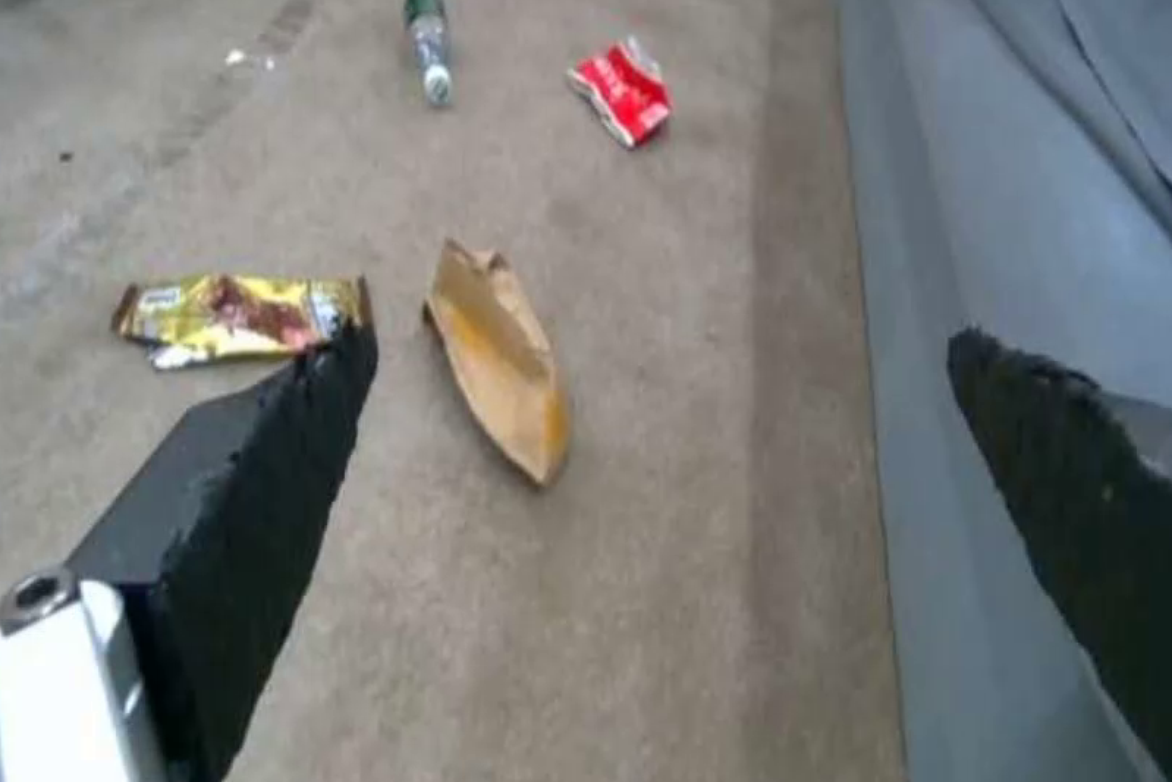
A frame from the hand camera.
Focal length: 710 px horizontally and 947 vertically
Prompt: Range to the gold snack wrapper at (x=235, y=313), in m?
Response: The estimated depth of the gold snack wrapper at (x=235, y=313) from the camera is 0.588 m.

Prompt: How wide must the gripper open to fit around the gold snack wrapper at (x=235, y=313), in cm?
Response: The true width of the gold snack wrapper at (x=235, y=313) is 6.5 cm.

